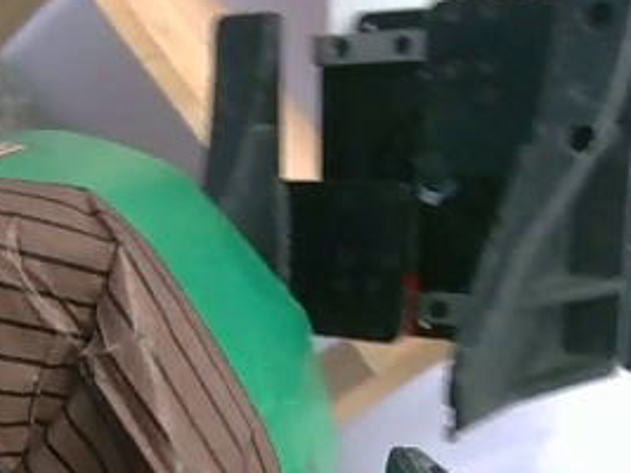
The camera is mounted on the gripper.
So which is further, pixel column 431, row 280 or pixel column 525, row 287? Answer: pixel column 431, row 280
camera to pixel column 216, row 292 distance pls Answer: 181 millimeters
What's the depth to pixel column 393, row 133? Answer: 296 millimeters
Looking at this photo, what's the depth of pixel column 516, row 27? Answer: 264 millimeters
Please verify whether the lens is less than 600 millimeters from pixel column 495, row 147. Answer: yes
